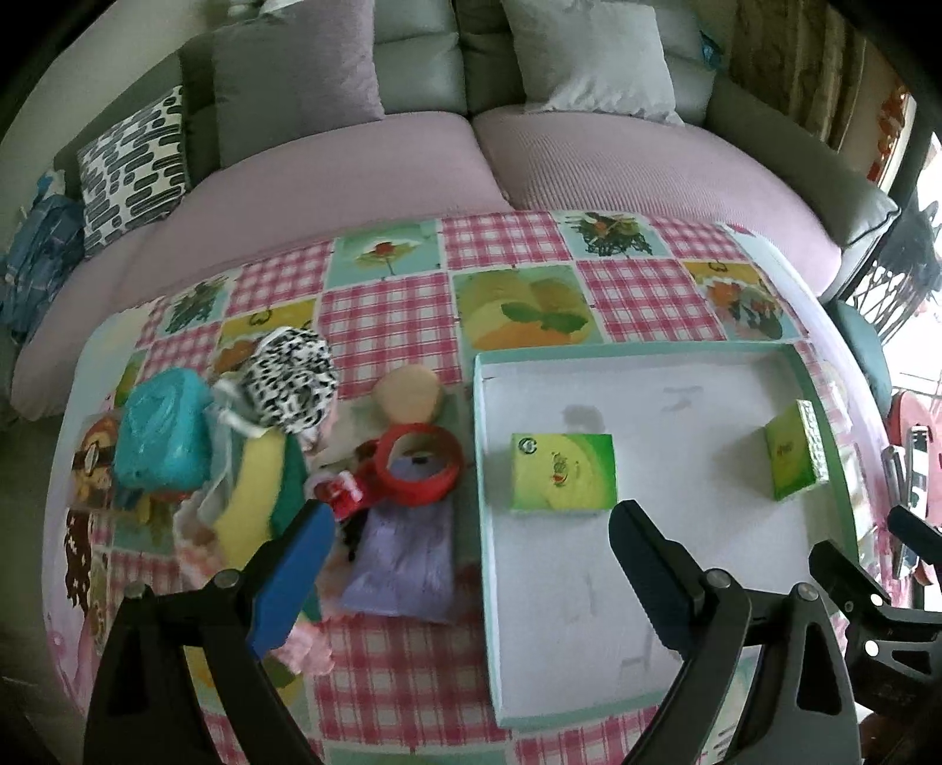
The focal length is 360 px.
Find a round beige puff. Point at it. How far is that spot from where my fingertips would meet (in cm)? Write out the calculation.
Where the fingertips would meet: pixel (468, 498), depth ~ 13.1 cm
Round beige puff: pixel (408, 394), depth ~ 24.0 cm
Ahead = object depth - fingertip depth = 24.0 - 13.1 = 10.9 cm
Right of the fingertips ~ -4.0 cm
Down from the fingertips ~ -4.2 cm
Distance = sqrt(ahead**2 + right**2 + down**2) = sqrt(10.9**2 + (-4.0)**2 + (-4.2)**2) = 12.3 cm
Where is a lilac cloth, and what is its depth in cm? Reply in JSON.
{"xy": [407, 558], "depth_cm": 18.2}
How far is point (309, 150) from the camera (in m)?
0.516
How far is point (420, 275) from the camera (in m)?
0.316
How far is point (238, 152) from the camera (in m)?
0.544
